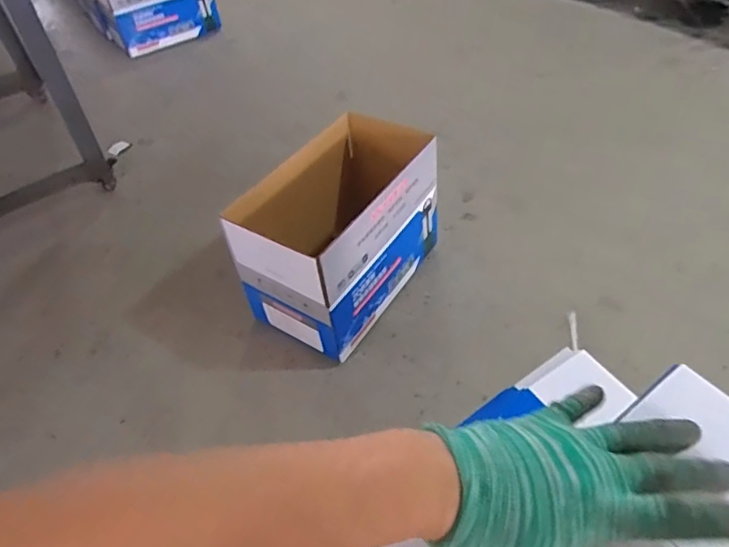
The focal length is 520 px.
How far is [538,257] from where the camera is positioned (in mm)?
1167

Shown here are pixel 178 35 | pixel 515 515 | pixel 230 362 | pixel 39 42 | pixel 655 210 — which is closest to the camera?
pixel 515 515

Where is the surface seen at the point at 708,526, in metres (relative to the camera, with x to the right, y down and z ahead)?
(0.180, 0.132, 0.271)

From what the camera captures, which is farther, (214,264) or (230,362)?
(214,264)

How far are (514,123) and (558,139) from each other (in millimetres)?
141

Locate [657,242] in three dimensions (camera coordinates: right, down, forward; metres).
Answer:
(0.674, -0.072, 1.192)

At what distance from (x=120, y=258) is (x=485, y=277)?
0.875m

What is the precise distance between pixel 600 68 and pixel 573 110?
0.269 metres

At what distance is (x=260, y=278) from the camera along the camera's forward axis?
3.146 ft

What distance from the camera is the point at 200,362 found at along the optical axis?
102.7 centimetres

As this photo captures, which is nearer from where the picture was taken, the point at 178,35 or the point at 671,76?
the point at 671,76

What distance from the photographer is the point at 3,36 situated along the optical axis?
1.480 metres

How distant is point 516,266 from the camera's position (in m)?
1.159

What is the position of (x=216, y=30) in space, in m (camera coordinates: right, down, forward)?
(-0.582, -0.955, 2.033)

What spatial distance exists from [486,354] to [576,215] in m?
0.468

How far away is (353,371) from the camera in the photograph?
3.275 feet

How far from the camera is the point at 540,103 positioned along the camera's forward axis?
1.459 metres

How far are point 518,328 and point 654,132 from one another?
2.575ft

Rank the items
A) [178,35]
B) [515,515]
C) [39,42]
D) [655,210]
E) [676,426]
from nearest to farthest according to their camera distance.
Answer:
[515,515], [676,426], [39,42], [655,210], [178,35]

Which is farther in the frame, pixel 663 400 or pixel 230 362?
pixel 230 362

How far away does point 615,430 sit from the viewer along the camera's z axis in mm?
337

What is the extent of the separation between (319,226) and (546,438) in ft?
2.777

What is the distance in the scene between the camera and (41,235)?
49.68 inches
